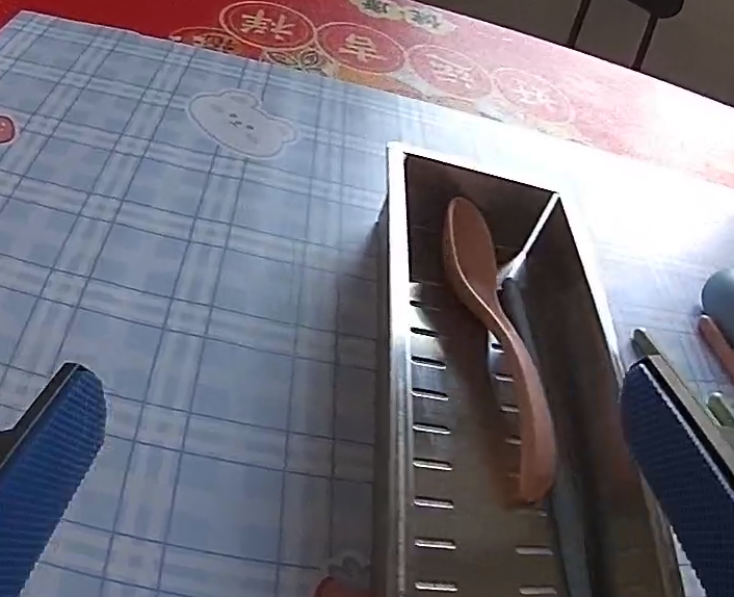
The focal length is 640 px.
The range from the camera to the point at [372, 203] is 328 millimeters.
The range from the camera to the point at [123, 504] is 186 millimeters.
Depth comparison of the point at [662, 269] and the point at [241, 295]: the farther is the point at [662, 269].
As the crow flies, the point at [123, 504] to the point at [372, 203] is 200 millimeters.
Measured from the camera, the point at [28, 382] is 202 millimeters away.
